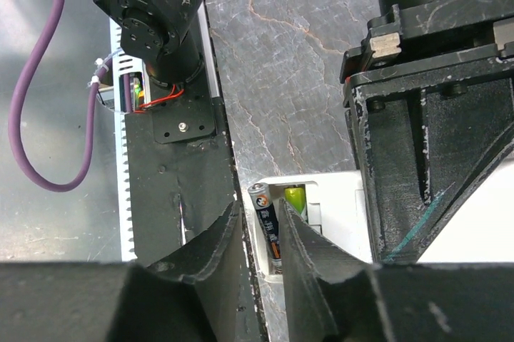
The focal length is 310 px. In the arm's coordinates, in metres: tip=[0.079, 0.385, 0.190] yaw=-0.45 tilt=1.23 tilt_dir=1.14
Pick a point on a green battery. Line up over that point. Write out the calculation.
Green battery: at (295, 194)
Going straight down, the gripper lands at: (260, 207)
Gap right in the picture ~ 0.017 m
Gap up in the picture ~ 0.005 m
Picture right, in the arm's axes = (cos(yaw), sin(yaw)) = (cos(-0.45), sin(-0.45)) = (0.900, -0.435)
Picture up, in the arm's axes = (-sin(yaw), cos(yaw)) = (0.435, 0.900)
Move = gap right * picture right + gap up * picture up = 0.017 * (0.900, -0.435) + 0.005 * (0.435, 0.900) = (0.017, -0.003) m
Target = tip + move = (0.079, 0.385) + (0.017, -0.003) = (0.096, 0.382) m
Distance to move = sqrt(0.017**2 + (-0.003)**2) = 0.017 m
Lined up before moving (within 0.02 m)? 0.017 < 0.02, so yes
